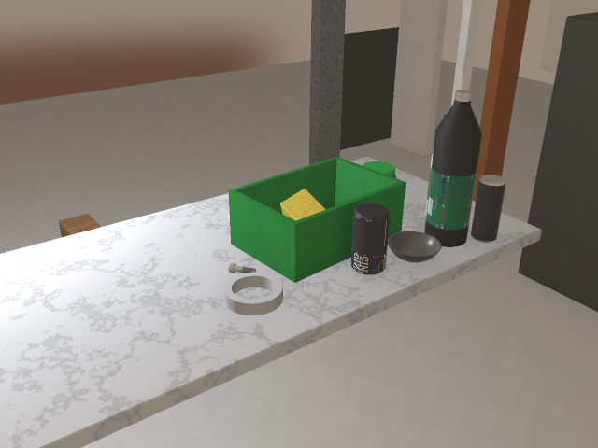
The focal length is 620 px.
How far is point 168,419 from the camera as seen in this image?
1849mm

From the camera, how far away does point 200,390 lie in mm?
908

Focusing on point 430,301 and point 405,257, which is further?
point 430,301

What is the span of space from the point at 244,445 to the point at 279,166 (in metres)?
2.22

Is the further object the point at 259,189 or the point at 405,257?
the point at 259,189

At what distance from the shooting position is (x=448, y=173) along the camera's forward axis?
119.9 centimetres

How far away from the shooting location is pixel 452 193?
3.982ft

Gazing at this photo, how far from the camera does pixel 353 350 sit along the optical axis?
7.063 ft

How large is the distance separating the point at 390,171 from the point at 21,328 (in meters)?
0.80

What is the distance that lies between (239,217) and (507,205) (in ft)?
7.80

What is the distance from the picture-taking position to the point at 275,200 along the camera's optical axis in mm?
1298

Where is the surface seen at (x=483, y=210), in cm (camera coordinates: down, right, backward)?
(-2.7, 37.4, -125.4)

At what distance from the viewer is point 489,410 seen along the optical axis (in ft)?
6.22

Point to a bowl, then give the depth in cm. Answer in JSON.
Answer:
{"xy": [414, 245], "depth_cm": 125.5}

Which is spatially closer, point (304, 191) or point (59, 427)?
point (59, 427)

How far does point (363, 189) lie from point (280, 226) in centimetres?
29.8

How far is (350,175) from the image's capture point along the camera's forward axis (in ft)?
4.48

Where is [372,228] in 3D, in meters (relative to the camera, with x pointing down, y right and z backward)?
(0.008, 0.132, -1.116)
